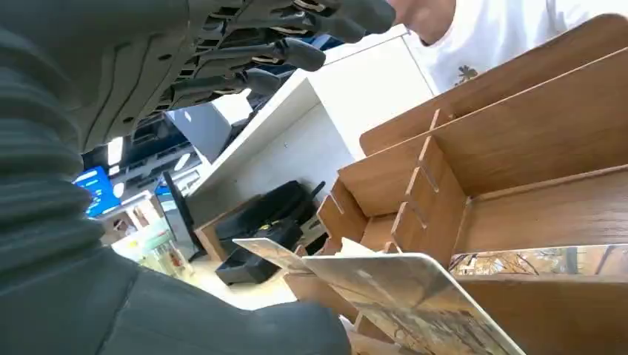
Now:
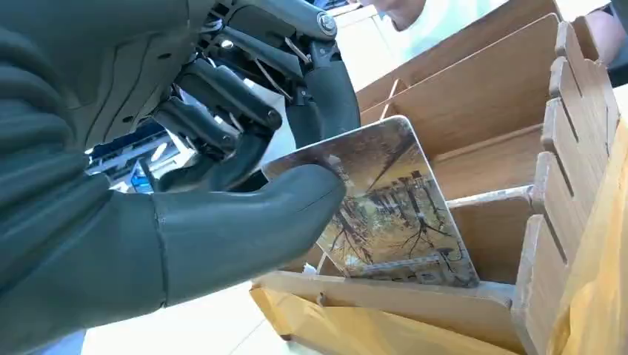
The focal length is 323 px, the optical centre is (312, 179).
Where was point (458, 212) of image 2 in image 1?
[534, 290]
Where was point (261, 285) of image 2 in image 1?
hidden
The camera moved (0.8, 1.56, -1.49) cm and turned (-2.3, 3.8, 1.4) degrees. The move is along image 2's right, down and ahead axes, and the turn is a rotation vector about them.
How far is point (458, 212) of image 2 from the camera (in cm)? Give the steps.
Same point in image 1: (534, 290)
Lens distortion: small
Corrected for the turn = (534, 290) rotated by (2.3, -3.8, -1.4) degrees = (504, 267)
Parallax in y = 267 - 212 = 55 px
Pixels from centre = 267 - 179 = 88 px
Depth = (focal length × move down - pixels from centre × move ahead) / parallax = (323 × 1.56 - 88 × (-1.49)) / 55 = (503.88 - (-131.12)) / 55 = 635 / 55 = 11.5 cm
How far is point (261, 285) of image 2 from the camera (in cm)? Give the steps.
Same point in image 1: hidden, so can't triangulate
Depth by eye ≈ 21.2 cm
